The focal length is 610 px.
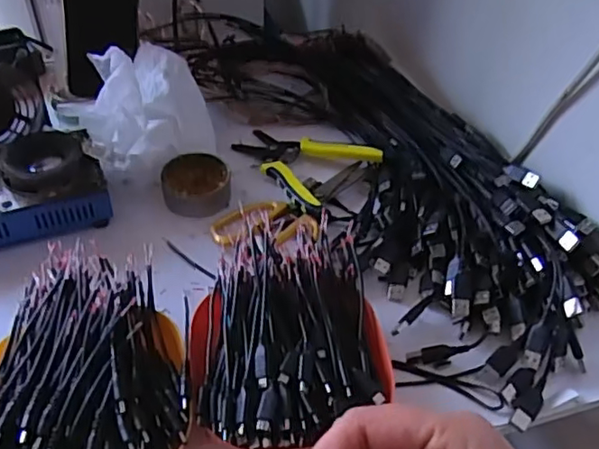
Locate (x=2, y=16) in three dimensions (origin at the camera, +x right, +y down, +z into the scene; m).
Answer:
(-0.395, -0.276, 0.807)

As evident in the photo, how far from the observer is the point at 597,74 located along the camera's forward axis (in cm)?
46.7

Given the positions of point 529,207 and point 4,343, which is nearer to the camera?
point 4,343

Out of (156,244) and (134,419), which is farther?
(156,244)

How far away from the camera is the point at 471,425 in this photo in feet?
0.765

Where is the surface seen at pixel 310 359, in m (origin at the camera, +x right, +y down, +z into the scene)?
(0.008, 0.090, 0.404)

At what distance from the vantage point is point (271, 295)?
1.421ft

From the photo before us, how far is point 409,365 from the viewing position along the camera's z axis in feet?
1.493

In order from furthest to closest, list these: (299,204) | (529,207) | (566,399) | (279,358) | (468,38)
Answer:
(468,38) > (299,204) > (529,207) > (566,399) > (279,358)

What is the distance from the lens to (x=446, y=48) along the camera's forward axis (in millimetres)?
675

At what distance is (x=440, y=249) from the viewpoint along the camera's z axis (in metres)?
0.511

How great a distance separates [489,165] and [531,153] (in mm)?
41

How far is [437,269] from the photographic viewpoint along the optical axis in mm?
508

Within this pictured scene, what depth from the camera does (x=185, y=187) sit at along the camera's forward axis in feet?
1.883

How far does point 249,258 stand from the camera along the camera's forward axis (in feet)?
1.495

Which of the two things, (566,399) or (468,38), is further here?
(468,38)

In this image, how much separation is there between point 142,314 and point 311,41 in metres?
0.464

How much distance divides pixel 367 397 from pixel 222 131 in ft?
1.157

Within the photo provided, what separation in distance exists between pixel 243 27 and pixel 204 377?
1.460 ft

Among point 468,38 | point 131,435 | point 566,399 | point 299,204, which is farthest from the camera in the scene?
point 468,38

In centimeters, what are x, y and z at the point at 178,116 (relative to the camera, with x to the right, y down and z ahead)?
(-11.8, -10.5, 59.1)

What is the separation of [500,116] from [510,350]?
25.9cm
